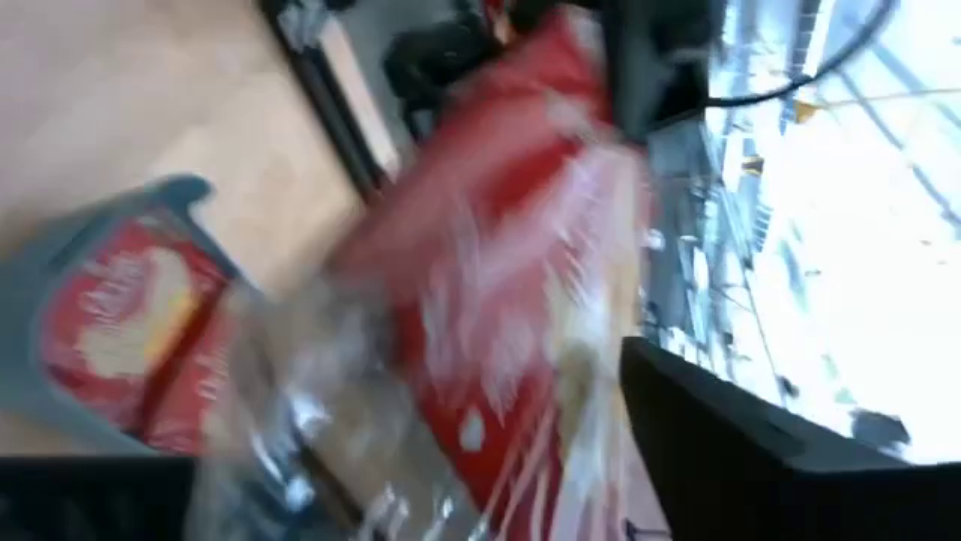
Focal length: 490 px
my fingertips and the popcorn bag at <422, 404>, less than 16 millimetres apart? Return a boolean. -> False
